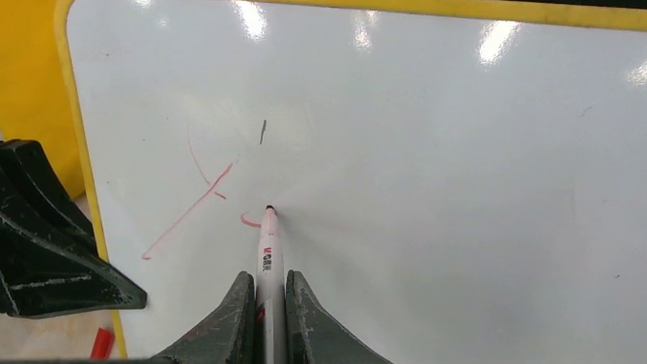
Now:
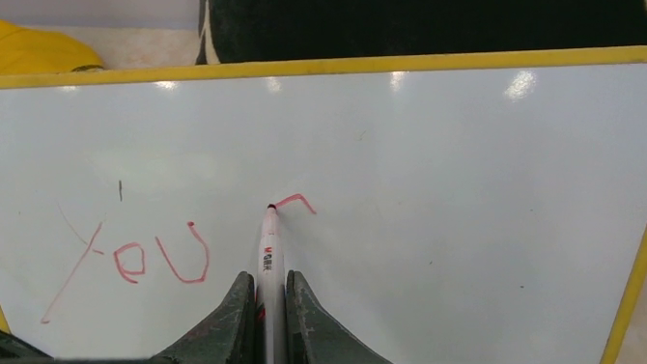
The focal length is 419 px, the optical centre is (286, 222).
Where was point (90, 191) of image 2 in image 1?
[228, 126]
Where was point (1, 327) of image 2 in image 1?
[101, 255]
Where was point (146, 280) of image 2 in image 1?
hidden
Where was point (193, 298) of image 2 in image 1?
[314, 262]
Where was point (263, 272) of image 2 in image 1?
moved
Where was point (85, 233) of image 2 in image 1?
[211, 172]
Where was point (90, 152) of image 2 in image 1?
[239, 81]
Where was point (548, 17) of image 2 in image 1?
out of view
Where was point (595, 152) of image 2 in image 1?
out of view
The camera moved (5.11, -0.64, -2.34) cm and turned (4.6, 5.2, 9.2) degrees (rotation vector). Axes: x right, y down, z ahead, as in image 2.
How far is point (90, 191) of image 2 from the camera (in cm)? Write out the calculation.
Same point in image 1: (228, 126)
Lens distortion: small
Corrected for the turn = (228, 126) rotated by (-4.6, -5.2, -9.2) degrees = (178, 173)
Shift in x = 178 - 90 = 88 px
Pixels from centre = 178 - 286 = -108 px
Depth = (focal length * move right - pixels from centre * move ahead) / shift = (419 * 5.11 - (-108) * (-2.34)) / 88 = (2141.09 - 252.72) / 88 = 1888.37 / 88 = 21.5 cm
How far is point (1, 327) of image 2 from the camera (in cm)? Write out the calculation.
Same point in image 1: (101, 255)
Lens distortion: small
Corrected for the turn = (101, 255) rotated by (-4.6, -5.2, -9.2) degrees = (62, 326)
Shift in x = 62 - 1 = 61 px
Pixels from centre = 62 - 286 = -224 px
Depth = (focal length * move right - pixels from centre * move ahead) / shift = (419 * 5.11 - (-224) * (-2.34)) / 61 = (2141.09 - 524.16) / 61 = 1616.93 / 61 = 26.5 cm
